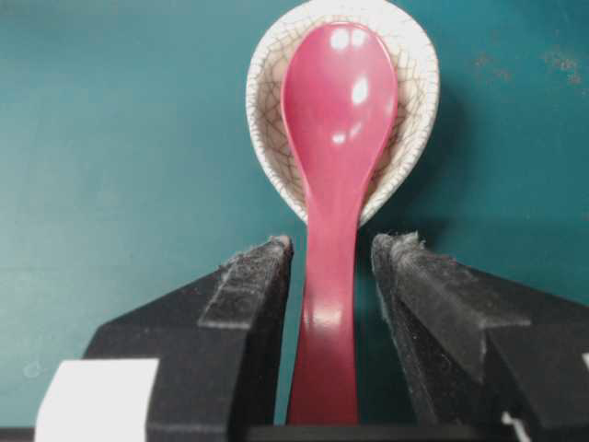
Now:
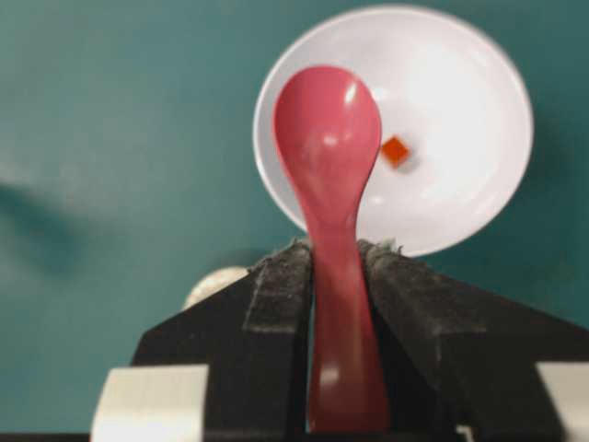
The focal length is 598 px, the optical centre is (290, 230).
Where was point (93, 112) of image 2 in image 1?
out of view
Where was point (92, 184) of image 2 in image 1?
out of view
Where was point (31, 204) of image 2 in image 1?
out of view
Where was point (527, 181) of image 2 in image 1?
out of view
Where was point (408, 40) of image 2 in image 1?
out of view
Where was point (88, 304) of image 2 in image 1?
[77, 97]
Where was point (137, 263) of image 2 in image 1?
[163, 41]
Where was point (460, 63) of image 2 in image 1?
out of view
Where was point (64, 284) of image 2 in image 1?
[40, 71]
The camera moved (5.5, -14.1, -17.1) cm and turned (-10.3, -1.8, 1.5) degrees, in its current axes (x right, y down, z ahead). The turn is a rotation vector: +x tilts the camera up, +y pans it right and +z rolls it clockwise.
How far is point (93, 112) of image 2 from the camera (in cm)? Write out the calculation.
Match in image 1: out of view, so can't triangulate
Depth by eye ≈ 43.4 cm
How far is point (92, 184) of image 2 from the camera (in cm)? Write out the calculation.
Match in image 1: out of view, so can't triangulate
Depth by eye ≈ 41.9 cm
